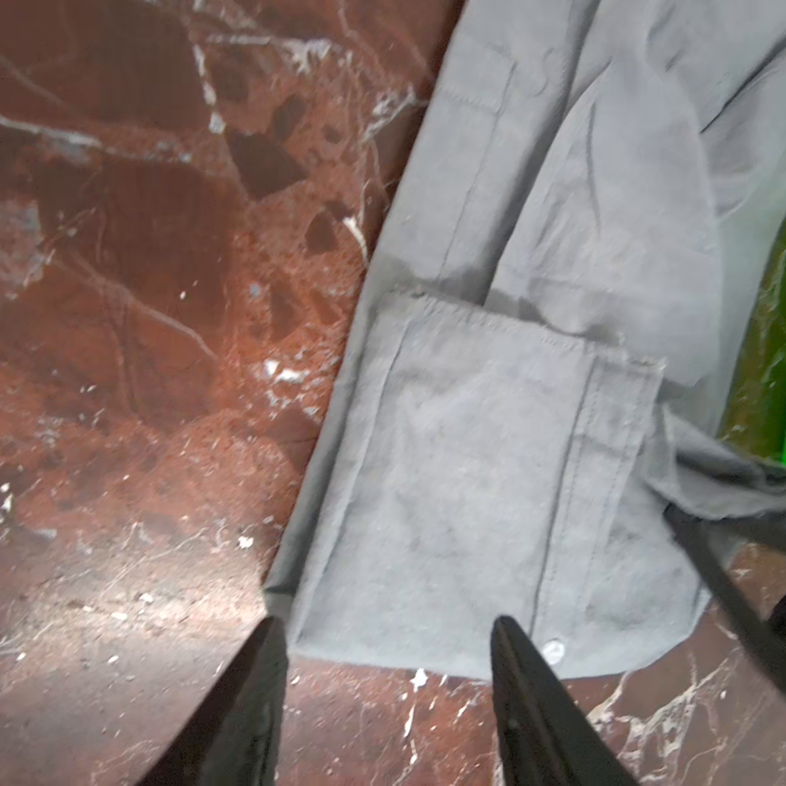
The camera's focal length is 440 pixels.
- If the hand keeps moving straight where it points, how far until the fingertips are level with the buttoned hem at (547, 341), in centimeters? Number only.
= 12.8
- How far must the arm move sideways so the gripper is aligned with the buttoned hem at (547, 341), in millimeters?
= right: 74
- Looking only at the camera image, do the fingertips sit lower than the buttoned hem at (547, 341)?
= yes
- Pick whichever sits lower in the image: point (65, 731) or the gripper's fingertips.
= point (65, 731)
